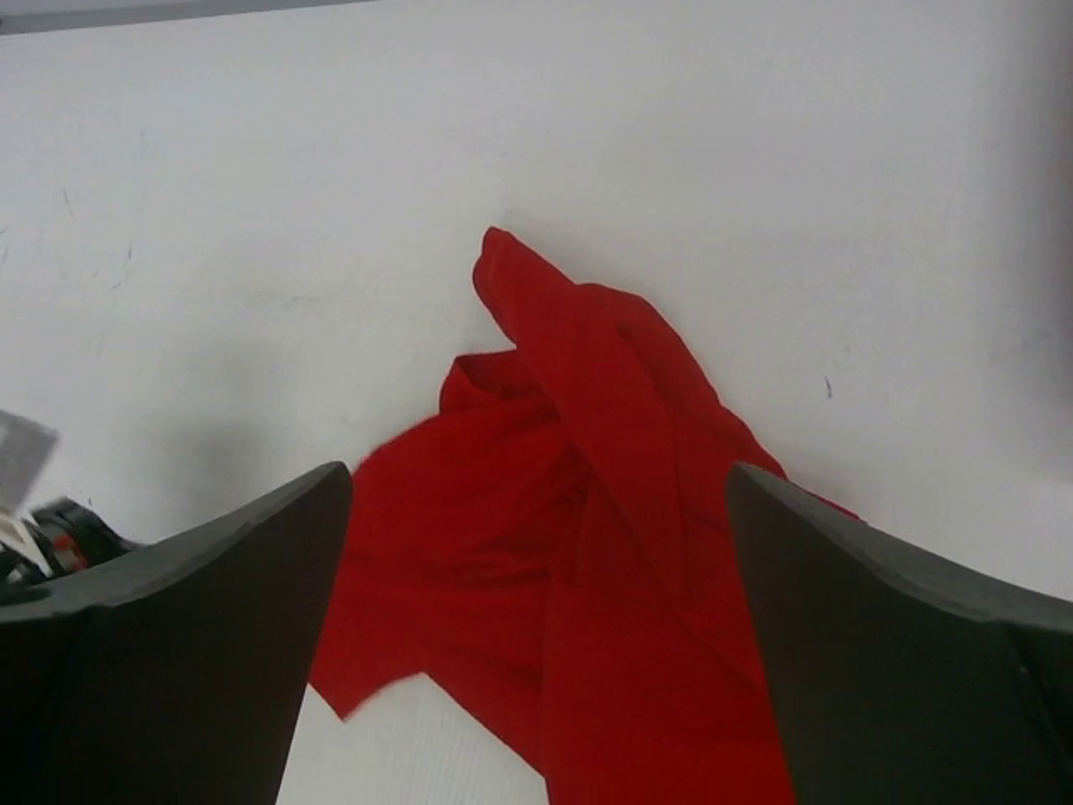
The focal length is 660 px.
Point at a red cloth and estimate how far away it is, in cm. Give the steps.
Position in the image: (539, 560)
Edge pixels: (524, 756), (690, 357)
Span in the image = sqrt((690 - 524)^2 + (756 - 357)^2) = 432 px
True span ≈ 24.7 cm
Distance from the camera = focal length * true span / span in the image = 660 * 24.7 / 432 = 37.7 cm
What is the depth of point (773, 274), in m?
0.397
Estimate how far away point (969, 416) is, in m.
0.352
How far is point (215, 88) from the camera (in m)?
0.573
